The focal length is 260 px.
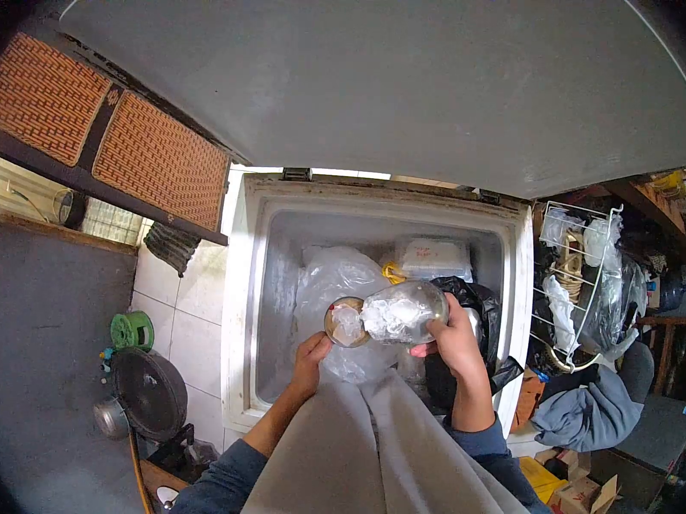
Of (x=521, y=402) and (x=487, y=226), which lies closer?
(x=487, y=226)

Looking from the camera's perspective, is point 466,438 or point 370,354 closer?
point 466,438

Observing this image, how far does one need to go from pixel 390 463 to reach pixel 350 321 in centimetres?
20.5

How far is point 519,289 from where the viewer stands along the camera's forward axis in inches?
15.46

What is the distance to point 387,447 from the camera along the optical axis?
0.27m

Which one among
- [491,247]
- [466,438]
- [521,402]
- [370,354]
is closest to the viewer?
[466,438]

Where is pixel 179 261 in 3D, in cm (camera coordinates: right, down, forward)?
(-89.9, 2.0, 125.3)

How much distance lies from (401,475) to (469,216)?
0.41 m

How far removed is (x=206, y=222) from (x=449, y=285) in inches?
40.64

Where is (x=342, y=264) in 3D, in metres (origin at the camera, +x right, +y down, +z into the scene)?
(0.000, 0.017, 0.571)

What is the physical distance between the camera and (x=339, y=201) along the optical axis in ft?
1.40

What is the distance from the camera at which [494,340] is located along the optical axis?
391 mm

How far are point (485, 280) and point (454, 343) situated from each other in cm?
26.6

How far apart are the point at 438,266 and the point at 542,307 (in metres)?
0.26

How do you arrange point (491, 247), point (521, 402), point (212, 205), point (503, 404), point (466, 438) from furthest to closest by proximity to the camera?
1. point (212, 205)
2. point (521, 402)
3. point (491, 247)
4. point (503, 404)
5. point (466, 438)

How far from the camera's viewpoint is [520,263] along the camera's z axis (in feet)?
1.32

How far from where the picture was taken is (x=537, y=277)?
0.45m

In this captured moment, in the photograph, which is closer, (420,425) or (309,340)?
(420,425)

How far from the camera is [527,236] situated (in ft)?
1.34

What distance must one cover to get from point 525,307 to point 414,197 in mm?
284

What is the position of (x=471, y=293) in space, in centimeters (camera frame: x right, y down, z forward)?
(23.1, 6.4, 43.1)

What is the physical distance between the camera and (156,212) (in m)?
0.70

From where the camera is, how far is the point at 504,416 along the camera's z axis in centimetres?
36.1
